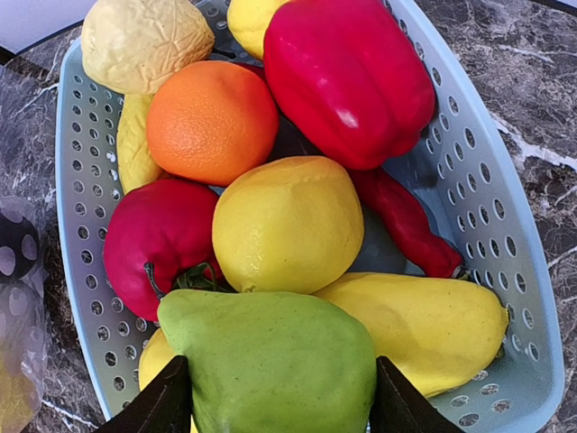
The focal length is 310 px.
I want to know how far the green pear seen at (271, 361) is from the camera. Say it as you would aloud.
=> eight centimetres
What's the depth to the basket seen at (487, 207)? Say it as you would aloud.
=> eleven centimetres
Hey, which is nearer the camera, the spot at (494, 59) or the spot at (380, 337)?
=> the spot at (380, 337)
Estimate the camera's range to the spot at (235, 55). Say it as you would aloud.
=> twenty-one centimetres
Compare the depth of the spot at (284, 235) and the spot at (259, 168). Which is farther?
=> the spot at (259, 168)
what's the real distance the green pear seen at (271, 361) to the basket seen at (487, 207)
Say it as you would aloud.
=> ten centimetres
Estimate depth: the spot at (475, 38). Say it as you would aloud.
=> seventeen centimetres
